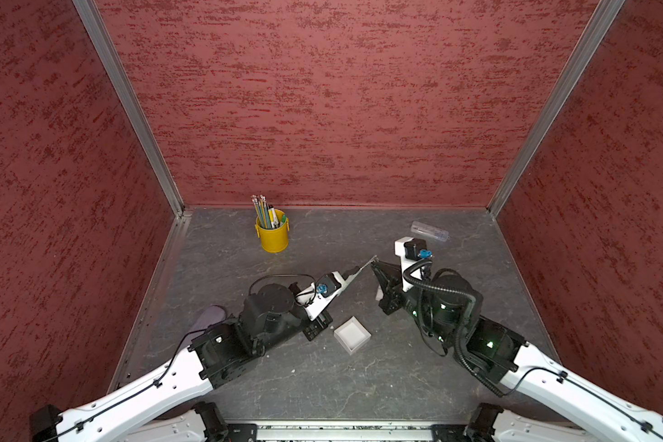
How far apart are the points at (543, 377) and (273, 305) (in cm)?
39.8
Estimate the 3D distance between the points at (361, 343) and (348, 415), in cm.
18.5
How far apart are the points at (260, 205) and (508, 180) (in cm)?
85.3
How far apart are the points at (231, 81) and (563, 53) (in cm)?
87.0
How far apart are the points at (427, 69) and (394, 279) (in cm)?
60.4
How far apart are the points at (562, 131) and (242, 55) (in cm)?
90.0
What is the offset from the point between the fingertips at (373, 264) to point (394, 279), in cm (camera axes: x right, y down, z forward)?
2.6, 2.2, -7.8
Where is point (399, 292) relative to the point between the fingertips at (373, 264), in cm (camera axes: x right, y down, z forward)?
3.3, 4.4, -9.0
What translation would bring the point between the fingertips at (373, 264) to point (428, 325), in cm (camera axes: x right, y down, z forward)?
7.3, 9.4, -12.3
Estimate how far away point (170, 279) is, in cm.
103.8
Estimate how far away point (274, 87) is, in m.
0.907
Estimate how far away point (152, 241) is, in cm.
110.1
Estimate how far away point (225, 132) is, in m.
1.020
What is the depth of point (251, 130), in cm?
101.4
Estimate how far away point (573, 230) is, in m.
0.883
